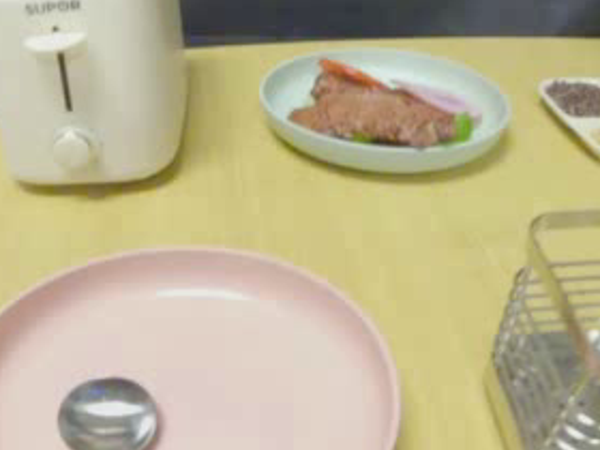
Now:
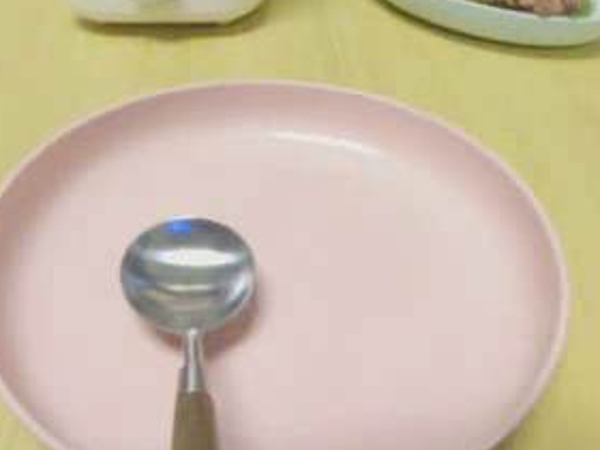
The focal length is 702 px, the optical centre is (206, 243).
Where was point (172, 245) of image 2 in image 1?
[95, 400]
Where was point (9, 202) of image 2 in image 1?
out of view
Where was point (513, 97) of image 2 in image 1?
[391, 227]
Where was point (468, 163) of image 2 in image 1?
[332, 307]
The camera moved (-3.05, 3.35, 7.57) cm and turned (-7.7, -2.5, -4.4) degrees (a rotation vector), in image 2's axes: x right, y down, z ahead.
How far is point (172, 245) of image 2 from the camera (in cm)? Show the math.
Match in image 1: (95, 400)
Lens distortion: too large to triangulate
Depth by eye ~ 24.6 cm
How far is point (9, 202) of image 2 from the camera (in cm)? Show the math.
Match in image 1: out of view, so can't triangulate
Depth by eye ~ 25.9 cm
